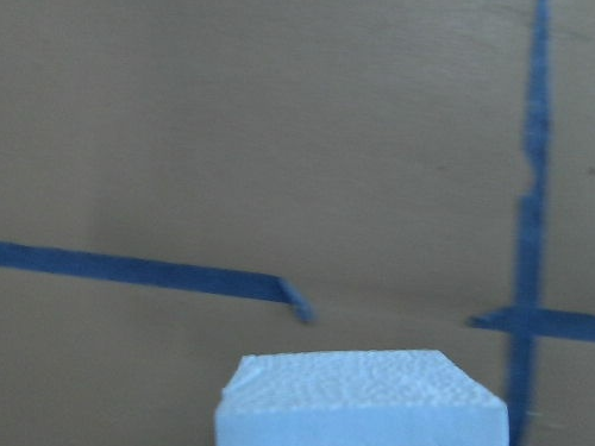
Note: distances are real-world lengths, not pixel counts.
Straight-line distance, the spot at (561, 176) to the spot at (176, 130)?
~14.8 cm
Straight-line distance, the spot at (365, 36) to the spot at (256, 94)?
~4.8 cm
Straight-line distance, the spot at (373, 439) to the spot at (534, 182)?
~14.0 cm
